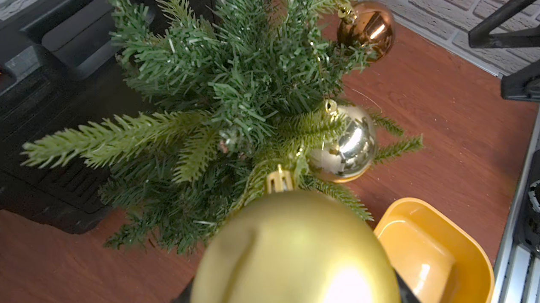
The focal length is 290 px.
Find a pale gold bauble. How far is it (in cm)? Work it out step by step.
Position in the image: (342, 159)
Opposite edges: (327, 180), (367, 113)
Size in the image = sqrt((367 - 327)**2 + (180 - 113)**2) = 78 px
Real size ~ 5.0 cm
Depth = focal length * real size / size in the image = 290 * 5.0 / 78 = 18.6 cm
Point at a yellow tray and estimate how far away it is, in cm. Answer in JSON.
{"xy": [441, 262], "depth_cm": 45.7}
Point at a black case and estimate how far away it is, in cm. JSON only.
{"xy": [58, 87], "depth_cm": 27.6}
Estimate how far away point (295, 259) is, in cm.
6.9
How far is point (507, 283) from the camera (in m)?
0.456
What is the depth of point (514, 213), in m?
0.512
